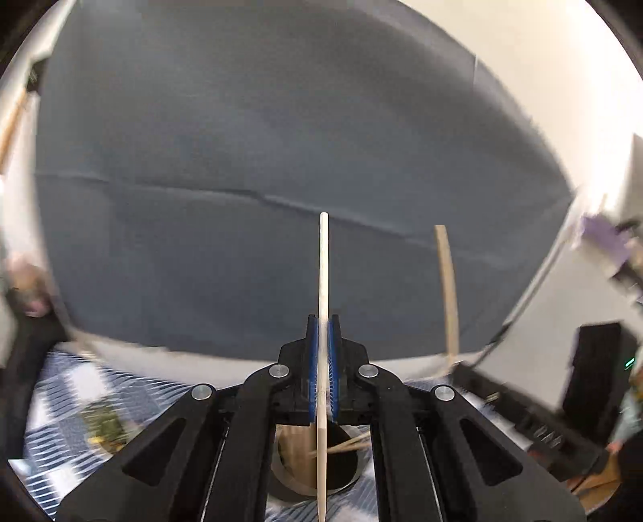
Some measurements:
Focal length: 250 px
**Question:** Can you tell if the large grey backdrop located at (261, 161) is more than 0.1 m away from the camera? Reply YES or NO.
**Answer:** YES.

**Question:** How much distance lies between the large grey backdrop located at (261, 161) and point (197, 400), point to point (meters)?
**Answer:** Approximately 0.234 m.

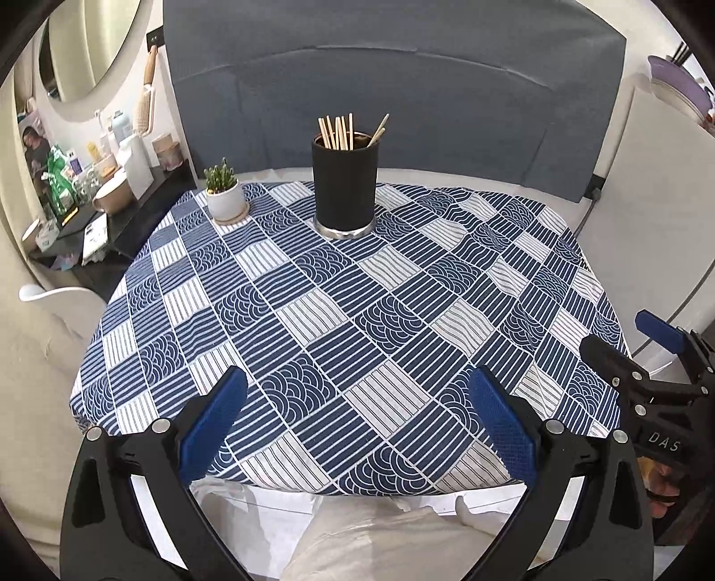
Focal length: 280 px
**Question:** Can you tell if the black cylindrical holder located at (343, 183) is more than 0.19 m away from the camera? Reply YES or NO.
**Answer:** YES.

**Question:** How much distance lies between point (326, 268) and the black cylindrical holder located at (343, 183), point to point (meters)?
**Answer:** Approximately 0.135 m.

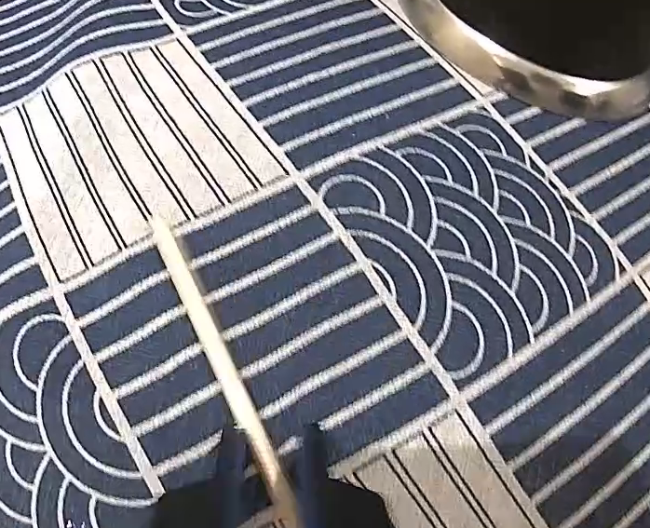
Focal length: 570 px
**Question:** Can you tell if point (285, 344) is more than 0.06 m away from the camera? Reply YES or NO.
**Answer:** YES.

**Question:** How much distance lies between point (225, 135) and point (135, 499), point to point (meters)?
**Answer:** Approximately 0.105 m.

